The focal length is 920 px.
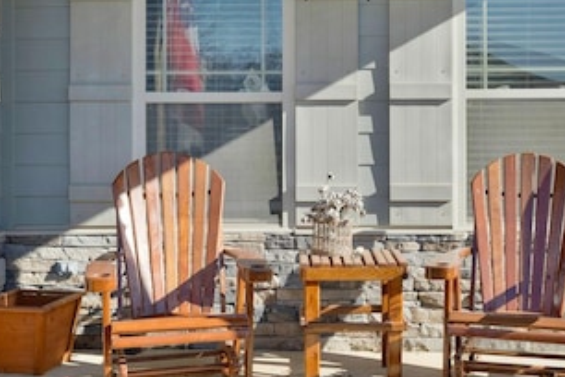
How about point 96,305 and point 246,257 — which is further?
point 96,305

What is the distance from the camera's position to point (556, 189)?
4129 mm

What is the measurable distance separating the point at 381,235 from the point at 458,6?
4.05 ft

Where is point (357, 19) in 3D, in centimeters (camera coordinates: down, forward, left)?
(-87, 463, -38)

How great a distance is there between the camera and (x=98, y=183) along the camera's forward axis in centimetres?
479

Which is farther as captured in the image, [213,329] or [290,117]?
[290,117]

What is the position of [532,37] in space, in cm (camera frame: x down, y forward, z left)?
(-77, 459, -128)

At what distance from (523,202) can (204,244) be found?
148cm

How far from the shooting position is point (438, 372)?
439 cm

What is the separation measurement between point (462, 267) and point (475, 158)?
581 millimetres

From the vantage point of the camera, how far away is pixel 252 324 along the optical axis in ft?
12.8

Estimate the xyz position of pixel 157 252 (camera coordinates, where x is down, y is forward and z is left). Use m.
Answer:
(0.29, 4.23, 0.56)

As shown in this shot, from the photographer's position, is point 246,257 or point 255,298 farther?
point 255,298

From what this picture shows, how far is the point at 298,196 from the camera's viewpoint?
470cm

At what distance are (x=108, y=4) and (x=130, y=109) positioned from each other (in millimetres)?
552

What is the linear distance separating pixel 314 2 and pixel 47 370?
7.24 ft

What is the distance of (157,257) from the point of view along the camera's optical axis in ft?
13.9

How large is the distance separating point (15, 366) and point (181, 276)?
90 centimetres

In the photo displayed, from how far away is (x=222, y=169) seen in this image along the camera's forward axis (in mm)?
4754

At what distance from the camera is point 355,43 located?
4.64 meters

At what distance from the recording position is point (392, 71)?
4610mm
